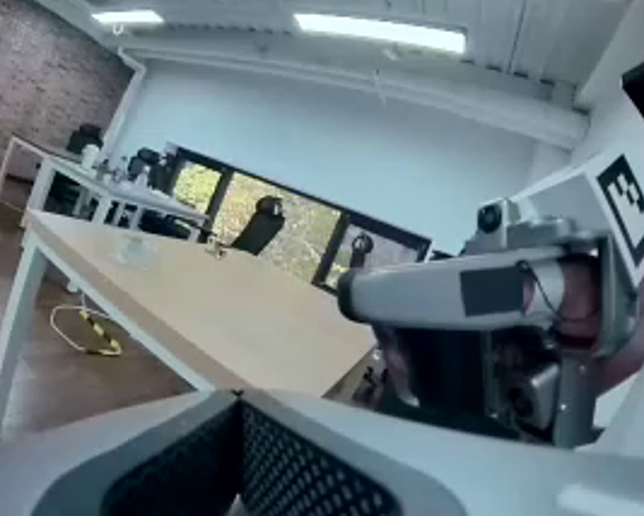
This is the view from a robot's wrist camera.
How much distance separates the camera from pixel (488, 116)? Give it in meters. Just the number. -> 2.61
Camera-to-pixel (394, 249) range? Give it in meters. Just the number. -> 3.49
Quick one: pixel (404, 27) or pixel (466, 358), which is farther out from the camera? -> pixel (404, 27)
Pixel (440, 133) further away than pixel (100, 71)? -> No.
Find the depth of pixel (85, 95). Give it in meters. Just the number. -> 3.99
